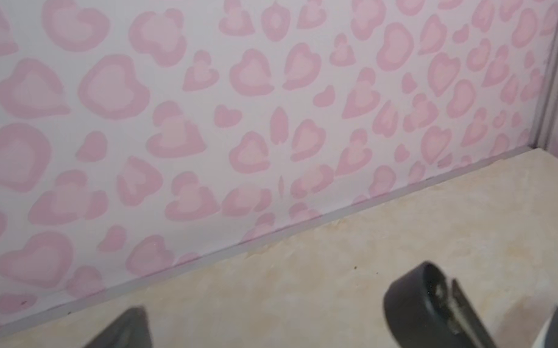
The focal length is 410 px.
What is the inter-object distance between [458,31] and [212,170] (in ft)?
1.464

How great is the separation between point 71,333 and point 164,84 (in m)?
0.284

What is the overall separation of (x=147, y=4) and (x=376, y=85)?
341 millimetres

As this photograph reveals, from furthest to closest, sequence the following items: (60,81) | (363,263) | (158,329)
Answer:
(363,263), (158,329), (60,81)

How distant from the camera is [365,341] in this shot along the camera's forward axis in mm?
500

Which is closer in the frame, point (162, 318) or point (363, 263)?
point (162, 318)

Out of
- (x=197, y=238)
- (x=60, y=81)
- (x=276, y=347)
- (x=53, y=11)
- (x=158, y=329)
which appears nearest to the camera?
(x=53, y=11)

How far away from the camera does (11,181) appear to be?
0.503 meters

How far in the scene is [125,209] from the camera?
0.568 metres

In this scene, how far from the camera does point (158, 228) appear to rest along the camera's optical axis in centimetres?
60.0

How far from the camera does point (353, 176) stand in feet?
2.260

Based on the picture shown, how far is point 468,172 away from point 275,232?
37.9 centimetres

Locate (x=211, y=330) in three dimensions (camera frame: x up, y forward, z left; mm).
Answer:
(-164, 531, 72)

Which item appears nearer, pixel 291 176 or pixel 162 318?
pixel 162 318

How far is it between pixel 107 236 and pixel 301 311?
0.850ft

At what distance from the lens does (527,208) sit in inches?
25.86

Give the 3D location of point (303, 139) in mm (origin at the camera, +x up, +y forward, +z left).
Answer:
(51, 616, -38)

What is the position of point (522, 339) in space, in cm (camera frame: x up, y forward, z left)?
(-18.1, 48.0, -28.9)

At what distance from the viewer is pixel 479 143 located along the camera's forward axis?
2.551ft

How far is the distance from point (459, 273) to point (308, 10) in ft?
1.300

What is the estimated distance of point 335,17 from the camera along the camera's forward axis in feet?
1.777

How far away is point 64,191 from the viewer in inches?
20.82

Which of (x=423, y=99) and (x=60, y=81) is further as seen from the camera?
(x=423, y=99)
